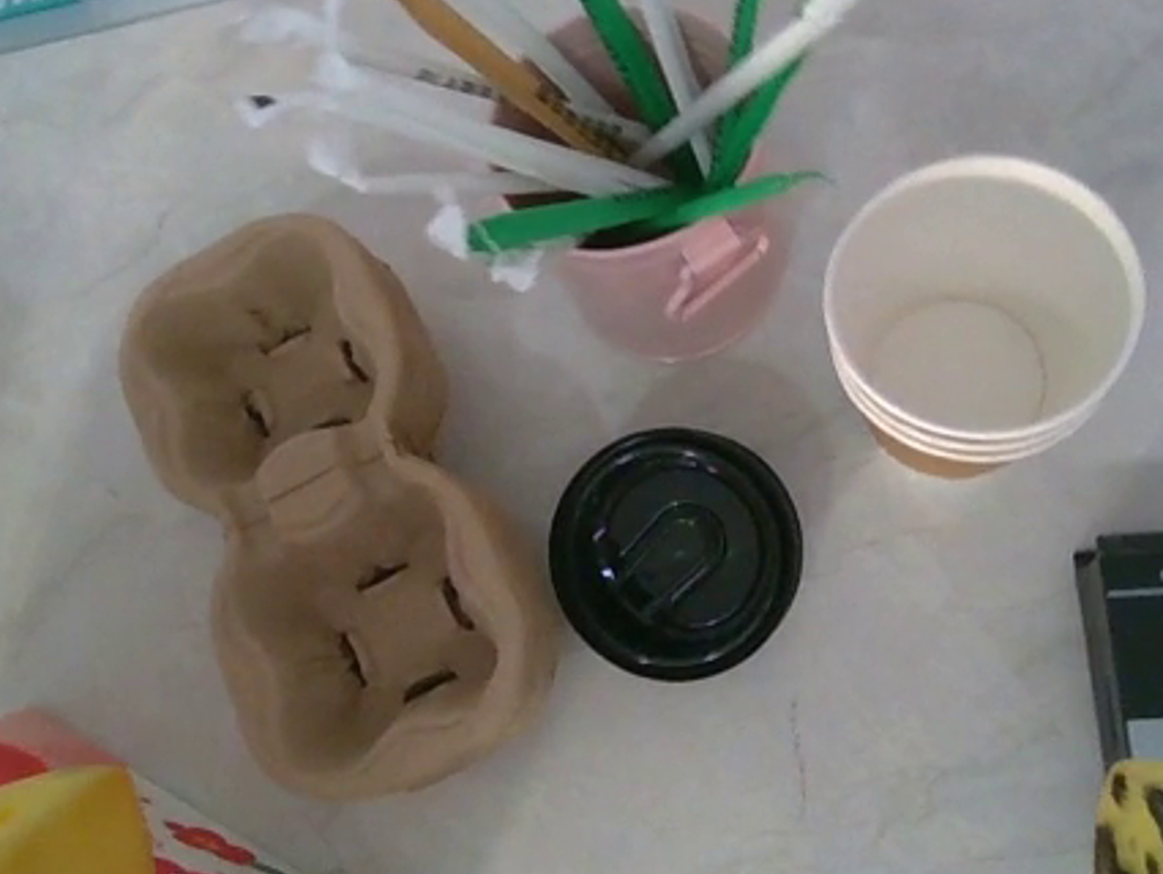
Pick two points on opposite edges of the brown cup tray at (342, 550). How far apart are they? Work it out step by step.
Actual size ≈ 21.5 cm
Edge pixels: (208, 248), (445, 774)
Size in the image = √((445 − 208)² + (774 − 248)²) = 577 px
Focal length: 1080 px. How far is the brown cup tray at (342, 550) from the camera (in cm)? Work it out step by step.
Depth = focal length × actual size ÷ size in the image = 1080 × 21.5 ÷ 577 = 40.2 cm
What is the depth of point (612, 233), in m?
0.351
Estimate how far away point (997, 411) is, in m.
0.386
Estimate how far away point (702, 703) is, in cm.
41.0
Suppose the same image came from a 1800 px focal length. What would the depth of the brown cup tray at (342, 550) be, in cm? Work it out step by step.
Depth = focal length × actual size ÷ size in the image = 1800 × 21.5 ÷ 577 = 67.1 cm
